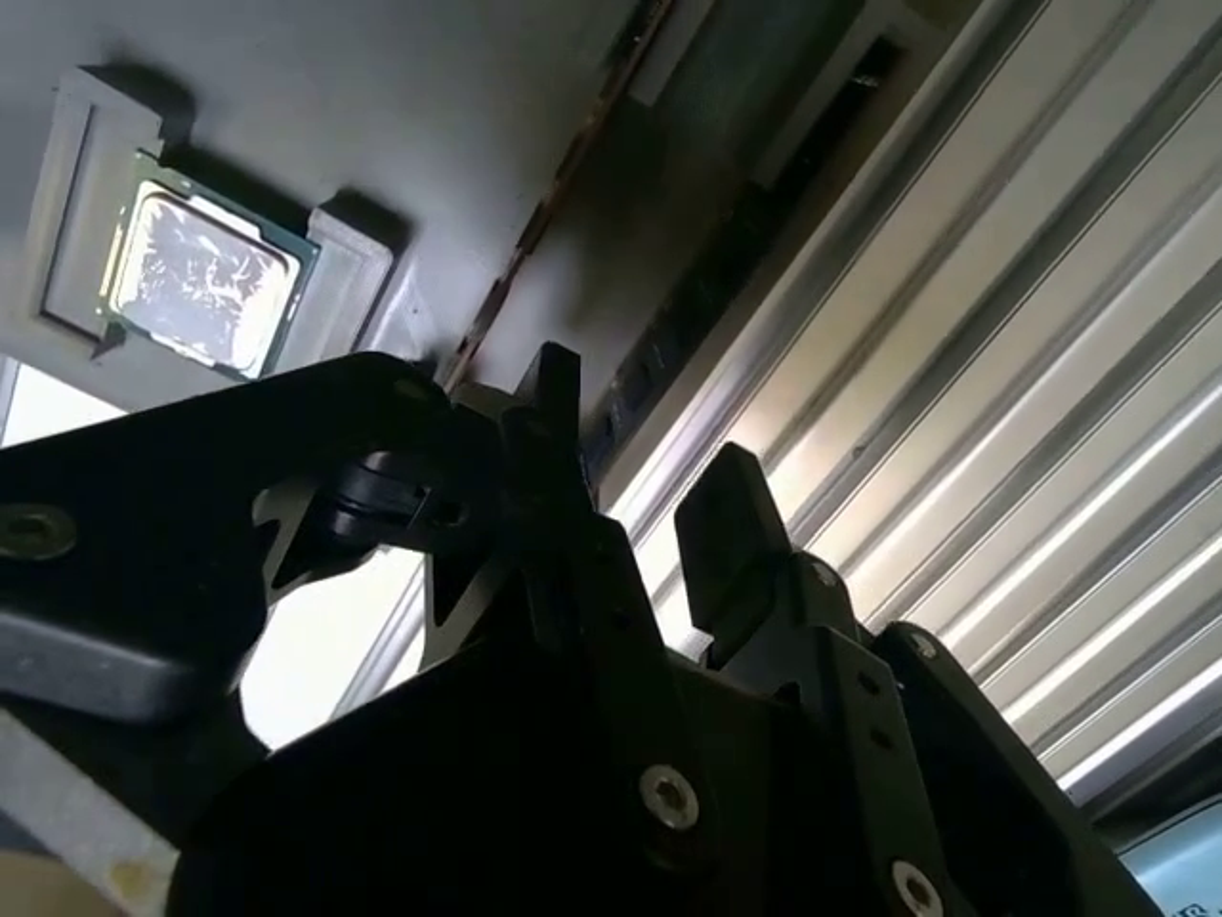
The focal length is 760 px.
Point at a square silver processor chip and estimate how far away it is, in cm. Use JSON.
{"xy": [205, 287], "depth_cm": 15.2}
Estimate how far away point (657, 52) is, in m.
0.136
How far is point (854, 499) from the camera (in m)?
0.200
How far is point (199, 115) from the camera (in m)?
0.147
